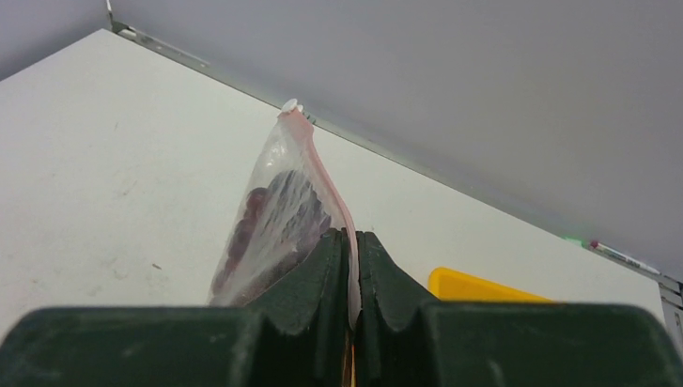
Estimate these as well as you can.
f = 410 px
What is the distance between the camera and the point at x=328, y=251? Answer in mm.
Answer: 117mm
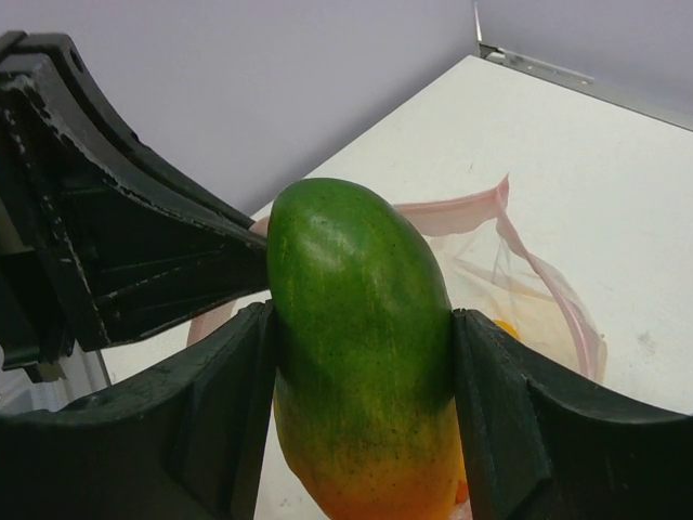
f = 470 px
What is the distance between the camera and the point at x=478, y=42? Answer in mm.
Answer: 775mm
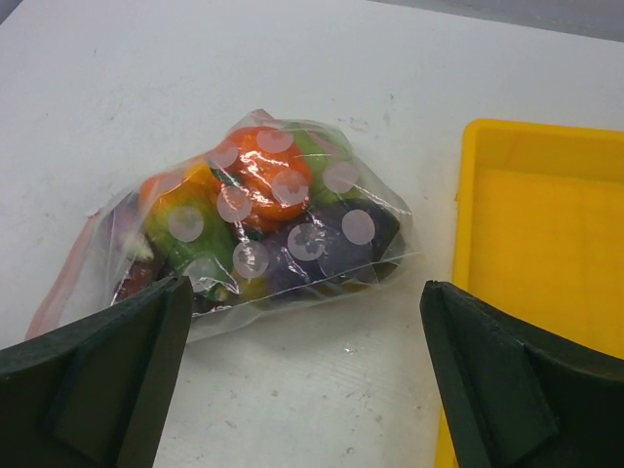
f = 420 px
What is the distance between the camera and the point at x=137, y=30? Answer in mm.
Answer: 604mm
